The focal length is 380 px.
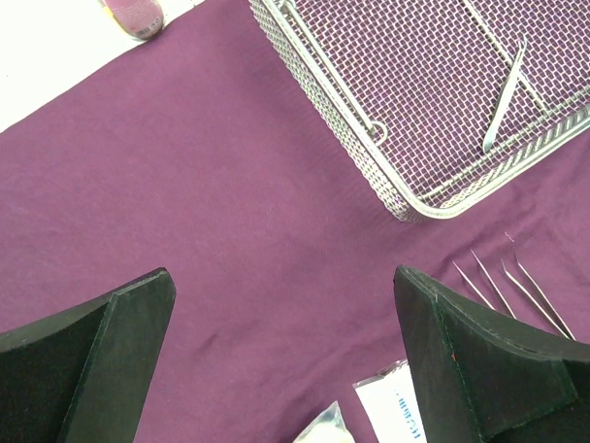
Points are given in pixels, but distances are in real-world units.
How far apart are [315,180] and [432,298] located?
8.31 inches

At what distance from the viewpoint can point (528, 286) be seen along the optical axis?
0.985 feet

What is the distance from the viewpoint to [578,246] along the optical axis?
0.305 meters

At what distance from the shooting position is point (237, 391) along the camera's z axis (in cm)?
28.9

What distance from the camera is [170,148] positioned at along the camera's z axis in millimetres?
312

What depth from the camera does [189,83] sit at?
1.047 ft

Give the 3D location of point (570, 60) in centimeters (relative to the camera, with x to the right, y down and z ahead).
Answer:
(23.8, -13.9, 32.4)

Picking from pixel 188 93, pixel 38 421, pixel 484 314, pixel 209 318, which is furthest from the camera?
pixel 188 93

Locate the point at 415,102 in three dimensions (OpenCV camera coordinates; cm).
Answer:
(10.2, -10.0, 32.0)

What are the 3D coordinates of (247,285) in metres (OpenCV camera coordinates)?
(-0.037, 0.050, 0.299)

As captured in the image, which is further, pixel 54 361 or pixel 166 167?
pixel 166 167

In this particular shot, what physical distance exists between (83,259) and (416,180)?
0.897 feet

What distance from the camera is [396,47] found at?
32.2 cm

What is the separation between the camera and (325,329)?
29.5 centimetres

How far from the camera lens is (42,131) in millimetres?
314

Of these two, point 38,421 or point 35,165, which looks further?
point 35,165

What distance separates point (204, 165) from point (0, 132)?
0.170 m

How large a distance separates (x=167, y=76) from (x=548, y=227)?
339mm

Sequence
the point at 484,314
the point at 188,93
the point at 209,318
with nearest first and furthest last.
1. the point at 484,314
2. the point at 209,318
3. the point at 188,93

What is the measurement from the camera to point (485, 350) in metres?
0.077

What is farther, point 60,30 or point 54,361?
point 60,30

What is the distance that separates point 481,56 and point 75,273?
38.0cm

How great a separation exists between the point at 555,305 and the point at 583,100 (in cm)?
17.6
